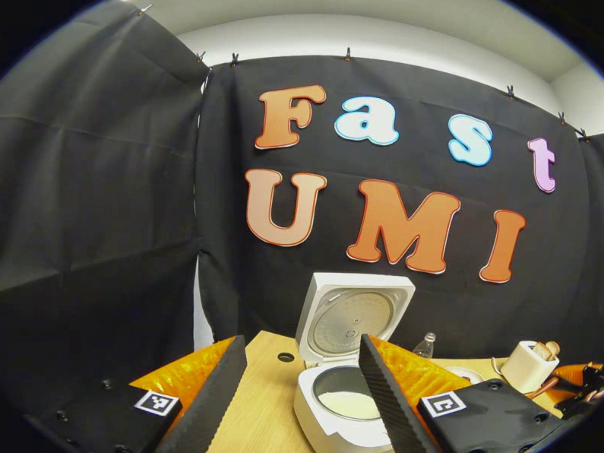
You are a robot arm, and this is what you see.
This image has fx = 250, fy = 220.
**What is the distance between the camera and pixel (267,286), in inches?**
37.5

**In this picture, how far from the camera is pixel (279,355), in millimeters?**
711

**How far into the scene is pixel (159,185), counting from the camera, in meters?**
0.742

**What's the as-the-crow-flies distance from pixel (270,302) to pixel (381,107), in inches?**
38.5

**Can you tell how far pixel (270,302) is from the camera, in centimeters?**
95.7

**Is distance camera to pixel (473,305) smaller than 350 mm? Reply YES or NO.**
NO

